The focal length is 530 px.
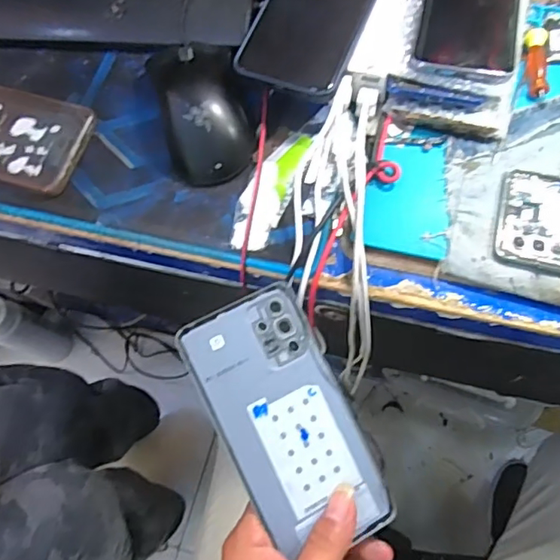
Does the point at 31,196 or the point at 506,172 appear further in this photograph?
the point at 31,196

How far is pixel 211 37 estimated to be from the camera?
17.23 inches

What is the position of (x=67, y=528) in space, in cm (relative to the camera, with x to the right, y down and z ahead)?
(-21.1, 24.8, 57.2)

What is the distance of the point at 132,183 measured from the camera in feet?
1.369

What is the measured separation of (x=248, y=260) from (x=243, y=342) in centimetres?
8.0

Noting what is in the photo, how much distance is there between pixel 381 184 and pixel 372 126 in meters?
0.051

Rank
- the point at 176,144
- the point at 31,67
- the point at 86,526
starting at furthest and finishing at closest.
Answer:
the point at 86,526 > the point at 31,67 > the point at 176,144

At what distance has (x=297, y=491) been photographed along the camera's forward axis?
1.039ft

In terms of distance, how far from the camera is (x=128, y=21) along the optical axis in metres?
0.452

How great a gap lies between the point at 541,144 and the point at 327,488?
28.5 cm

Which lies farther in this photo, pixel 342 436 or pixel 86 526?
pixel 86 526

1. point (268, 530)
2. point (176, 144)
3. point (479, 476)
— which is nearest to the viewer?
point (268, 530)

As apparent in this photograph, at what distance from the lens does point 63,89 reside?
45.4 centimetres

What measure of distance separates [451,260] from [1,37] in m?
0.433

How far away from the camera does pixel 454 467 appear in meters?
1.055

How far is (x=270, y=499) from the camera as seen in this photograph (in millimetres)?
314

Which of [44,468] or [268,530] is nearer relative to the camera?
[268,530]

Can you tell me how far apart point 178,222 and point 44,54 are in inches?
8.52

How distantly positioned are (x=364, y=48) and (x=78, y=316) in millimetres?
1024

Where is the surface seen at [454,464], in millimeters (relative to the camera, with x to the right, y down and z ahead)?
(348, 363, 1056)

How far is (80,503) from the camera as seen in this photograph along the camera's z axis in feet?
1.914

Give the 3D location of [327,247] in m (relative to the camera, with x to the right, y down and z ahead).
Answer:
(0.034, -0.024, 0.372)

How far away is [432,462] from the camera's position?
106.3 centimetres
